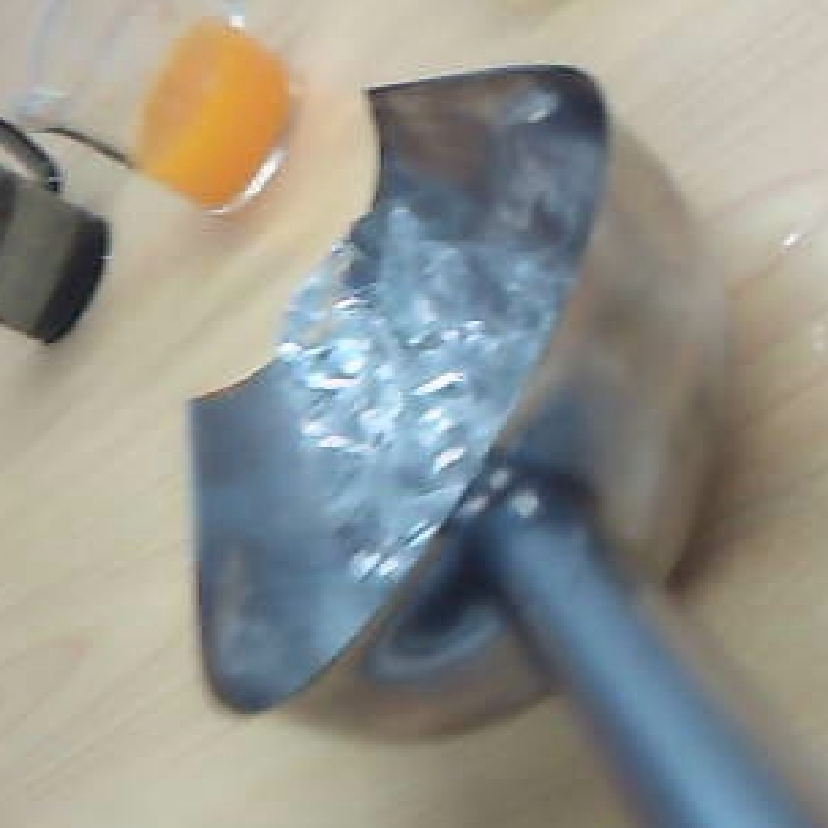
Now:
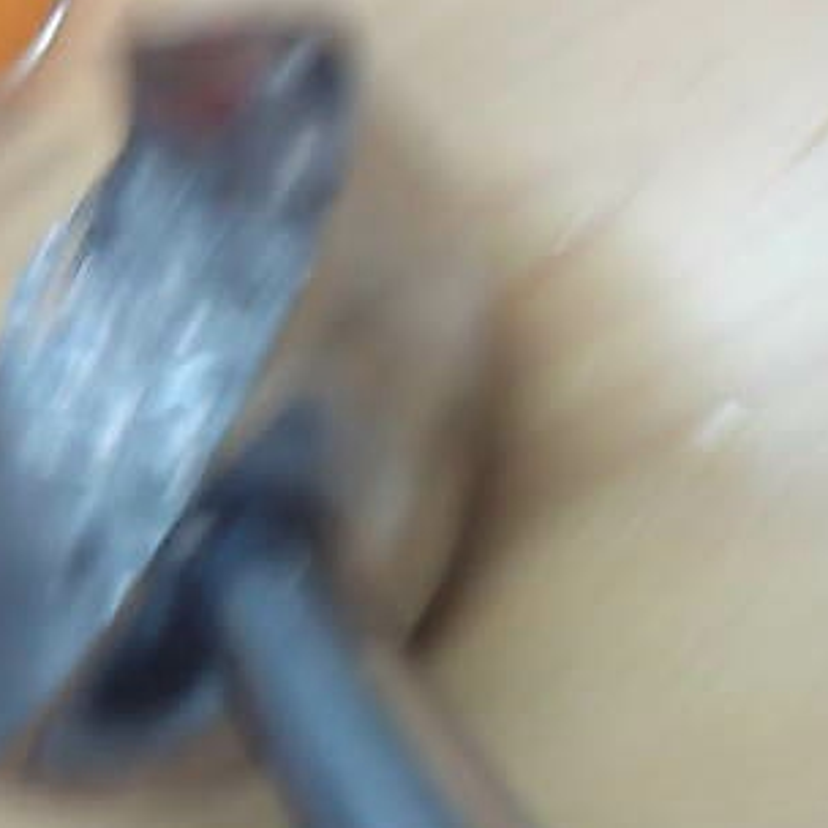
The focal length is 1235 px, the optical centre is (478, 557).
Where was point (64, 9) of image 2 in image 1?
[276, 159]
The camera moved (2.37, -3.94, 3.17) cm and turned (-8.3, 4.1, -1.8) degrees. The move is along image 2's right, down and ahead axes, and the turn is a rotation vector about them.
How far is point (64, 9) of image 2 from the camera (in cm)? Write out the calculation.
In image 1: (276, 159)
Lens distortion: small
Without the rotation = (276, 159) rotated by (8.3, -4.1, 1.8) degrees = (185, -66)
Parallax in x = 185 − 64 = 121 px
Pixels from centre = 185 − 478 = -293 px
Depth = (focal length × move right − pixels from centre × move ahead) / parallax = (1235 × 2.37 − (-293) × 3.17) / 121 = (2926.95 − (-928.81)) / 121 = 3855.76 / 121 = 31.9 cm
